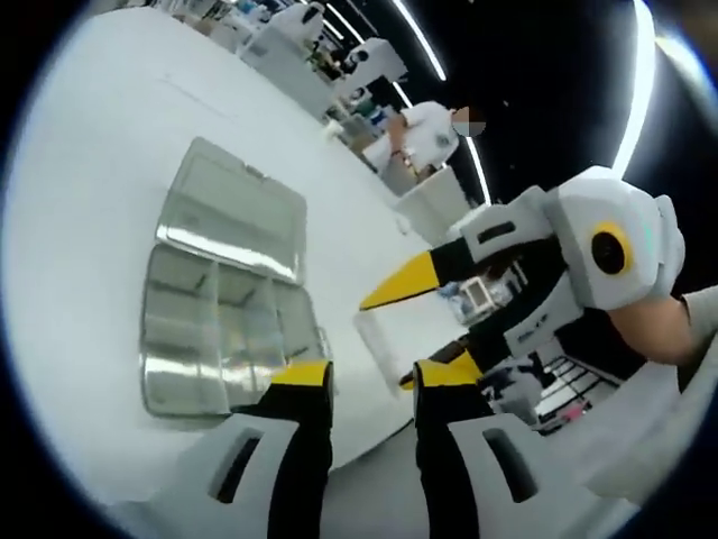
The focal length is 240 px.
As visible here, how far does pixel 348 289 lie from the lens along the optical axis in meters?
0.414

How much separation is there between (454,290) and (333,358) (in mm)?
1051

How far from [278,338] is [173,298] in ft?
0.332

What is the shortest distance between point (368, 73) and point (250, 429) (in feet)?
16.417

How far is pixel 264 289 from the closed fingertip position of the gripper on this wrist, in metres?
0.119

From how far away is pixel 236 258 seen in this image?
0.193 meters

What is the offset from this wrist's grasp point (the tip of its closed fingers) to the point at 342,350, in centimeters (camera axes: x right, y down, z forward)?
(-3.3, 7.2, 18.5)

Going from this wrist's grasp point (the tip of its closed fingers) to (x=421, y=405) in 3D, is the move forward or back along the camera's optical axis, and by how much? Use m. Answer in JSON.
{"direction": "back", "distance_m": 0.052}

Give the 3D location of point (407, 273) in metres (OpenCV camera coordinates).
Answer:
(0.021, 0.007, 0.127)

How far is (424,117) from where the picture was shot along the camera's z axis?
4.568ft

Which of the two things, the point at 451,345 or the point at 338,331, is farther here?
the point at 338,331

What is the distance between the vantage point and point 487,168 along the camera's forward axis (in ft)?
13.287

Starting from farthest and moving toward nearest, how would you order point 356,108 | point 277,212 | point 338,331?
point 356,108, point 338,331, point 277,212

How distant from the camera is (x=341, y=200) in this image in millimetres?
642

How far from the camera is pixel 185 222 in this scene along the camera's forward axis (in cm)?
15.5

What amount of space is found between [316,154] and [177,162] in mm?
534

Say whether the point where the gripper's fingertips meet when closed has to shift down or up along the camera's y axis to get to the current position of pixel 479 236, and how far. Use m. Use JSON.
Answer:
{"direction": "up", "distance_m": 0.064}

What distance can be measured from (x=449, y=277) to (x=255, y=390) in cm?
18.5

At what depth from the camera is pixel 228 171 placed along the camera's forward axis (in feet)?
0.662

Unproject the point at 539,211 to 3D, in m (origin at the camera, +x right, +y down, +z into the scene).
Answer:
(0.103, -0.030, 0.116)

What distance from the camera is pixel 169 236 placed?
0.456 ft

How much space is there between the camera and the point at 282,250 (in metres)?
0.247

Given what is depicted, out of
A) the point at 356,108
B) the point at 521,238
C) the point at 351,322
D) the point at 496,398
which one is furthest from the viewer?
the point at 356,108

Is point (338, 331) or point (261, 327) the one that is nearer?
point (261, 327)

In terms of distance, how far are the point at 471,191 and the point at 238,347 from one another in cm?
505.8

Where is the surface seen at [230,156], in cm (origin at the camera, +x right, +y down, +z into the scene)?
(-14.3, -10.8, 20.0)

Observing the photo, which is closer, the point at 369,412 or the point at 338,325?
the point at 369,412
